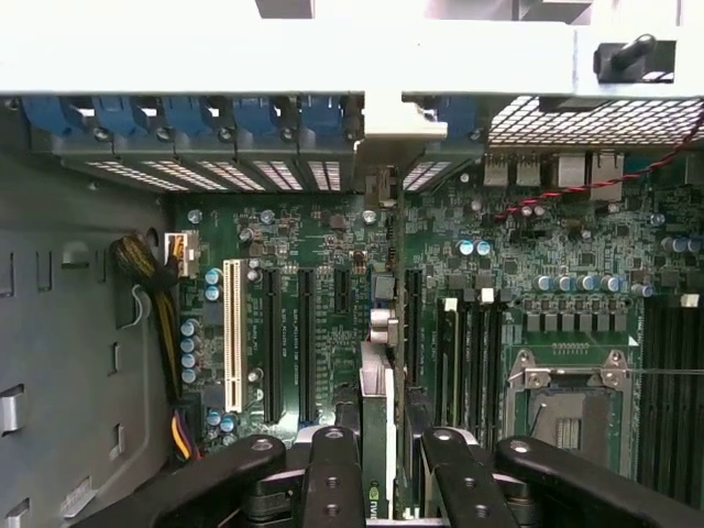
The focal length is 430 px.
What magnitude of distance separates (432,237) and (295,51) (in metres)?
0.167

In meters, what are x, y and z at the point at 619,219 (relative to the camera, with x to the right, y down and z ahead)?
(0.159, -0.030, 0.254)

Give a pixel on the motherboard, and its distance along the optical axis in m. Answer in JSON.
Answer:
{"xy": [462, 265], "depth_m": 0.253}

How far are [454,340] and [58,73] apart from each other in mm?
196

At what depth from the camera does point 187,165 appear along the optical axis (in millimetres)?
164

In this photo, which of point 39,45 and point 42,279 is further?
point 42,279

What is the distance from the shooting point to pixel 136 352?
0.216 metres

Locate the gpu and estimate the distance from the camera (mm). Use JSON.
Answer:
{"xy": [376, 413], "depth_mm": 133}

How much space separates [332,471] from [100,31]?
0.109 metres

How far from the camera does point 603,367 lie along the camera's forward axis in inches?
10.02

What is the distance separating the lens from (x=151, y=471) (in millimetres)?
230

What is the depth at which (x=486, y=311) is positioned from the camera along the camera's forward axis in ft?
0.825

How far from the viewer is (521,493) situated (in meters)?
0.094

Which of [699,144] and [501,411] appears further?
[501,411]

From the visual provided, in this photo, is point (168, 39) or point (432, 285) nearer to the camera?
point (168, 39)

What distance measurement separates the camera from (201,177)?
0.192 meters

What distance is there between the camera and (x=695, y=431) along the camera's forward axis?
259 mm

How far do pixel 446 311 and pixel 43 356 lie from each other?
183 millimetres

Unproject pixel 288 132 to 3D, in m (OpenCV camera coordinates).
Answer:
(-0.020, -0.044, 0.140)
